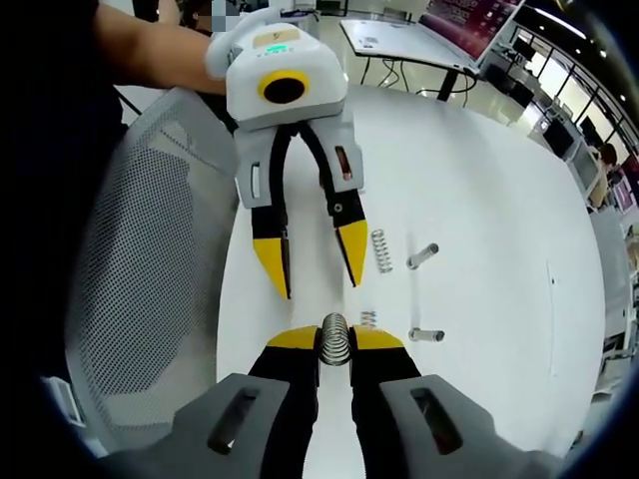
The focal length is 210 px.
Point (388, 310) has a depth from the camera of 0.224 m.
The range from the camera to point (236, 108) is 0.100 m.
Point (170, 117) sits 0.172 m from the camera.
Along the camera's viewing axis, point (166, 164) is 0.187 m out.
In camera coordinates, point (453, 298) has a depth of 0.229 m.
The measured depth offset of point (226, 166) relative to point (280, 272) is 0.137 m.
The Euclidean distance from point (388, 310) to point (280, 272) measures 0.141 m.
